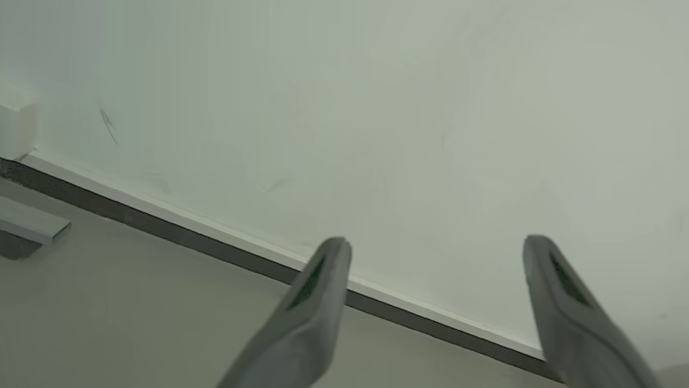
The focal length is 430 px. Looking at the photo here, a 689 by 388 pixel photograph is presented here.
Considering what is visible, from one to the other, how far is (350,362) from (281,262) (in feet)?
0.701

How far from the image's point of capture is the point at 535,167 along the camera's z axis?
63.2 cm

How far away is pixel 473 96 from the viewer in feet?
1.969

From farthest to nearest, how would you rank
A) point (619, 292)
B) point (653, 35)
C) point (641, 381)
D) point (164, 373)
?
1. point (619, 292)
2. point (164, 373)
3. point (653, 35)
4. point (641, 381)

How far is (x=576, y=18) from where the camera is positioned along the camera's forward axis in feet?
1.730

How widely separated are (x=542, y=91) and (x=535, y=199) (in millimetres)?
176

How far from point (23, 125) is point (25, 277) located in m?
0.225

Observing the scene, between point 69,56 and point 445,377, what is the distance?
0.785 m

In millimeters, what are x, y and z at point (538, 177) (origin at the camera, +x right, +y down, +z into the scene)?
(307, -28, 637)

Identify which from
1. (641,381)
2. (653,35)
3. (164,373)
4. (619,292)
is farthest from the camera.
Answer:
(619,292)

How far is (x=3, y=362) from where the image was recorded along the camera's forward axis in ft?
1.844

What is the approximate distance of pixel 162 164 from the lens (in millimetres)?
741

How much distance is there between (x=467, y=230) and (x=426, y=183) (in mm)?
114

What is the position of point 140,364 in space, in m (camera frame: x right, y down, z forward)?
(-0.271, 0.231, 0.615)

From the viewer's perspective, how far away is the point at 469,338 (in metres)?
0.817

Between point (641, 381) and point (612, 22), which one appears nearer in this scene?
point (641, 381)

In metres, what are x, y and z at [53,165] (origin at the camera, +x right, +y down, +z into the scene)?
(-0.455, -0.043, 0.759)

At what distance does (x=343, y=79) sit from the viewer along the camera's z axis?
2.045ft

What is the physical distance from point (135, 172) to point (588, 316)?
0.782 metres

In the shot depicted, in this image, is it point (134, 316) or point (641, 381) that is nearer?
point (641, 381)

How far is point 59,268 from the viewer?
2.272ft

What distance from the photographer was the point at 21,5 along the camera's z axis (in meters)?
0.655

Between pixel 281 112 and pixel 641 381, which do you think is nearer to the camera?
pixel 641 381
